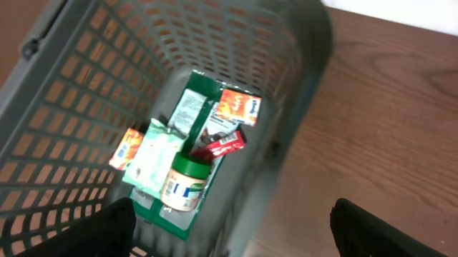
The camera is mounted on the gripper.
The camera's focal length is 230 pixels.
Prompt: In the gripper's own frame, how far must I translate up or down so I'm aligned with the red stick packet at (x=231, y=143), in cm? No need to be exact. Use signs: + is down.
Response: 14

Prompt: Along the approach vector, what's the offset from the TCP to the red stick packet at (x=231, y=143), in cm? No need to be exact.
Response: 30

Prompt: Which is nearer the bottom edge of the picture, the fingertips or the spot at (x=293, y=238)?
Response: the spot at (x=293, y=238)

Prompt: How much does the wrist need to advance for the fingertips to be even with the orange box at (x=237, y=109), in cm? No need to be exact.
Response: 34

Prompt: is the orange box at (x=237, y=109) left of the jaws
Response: nope

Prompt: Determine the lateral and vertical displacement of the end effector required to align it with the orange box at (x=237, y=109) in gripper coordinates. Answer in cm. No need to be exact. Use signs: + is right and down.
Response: (1, 9)

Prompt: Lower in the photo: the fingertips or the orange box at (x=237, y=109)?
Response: the fingertips

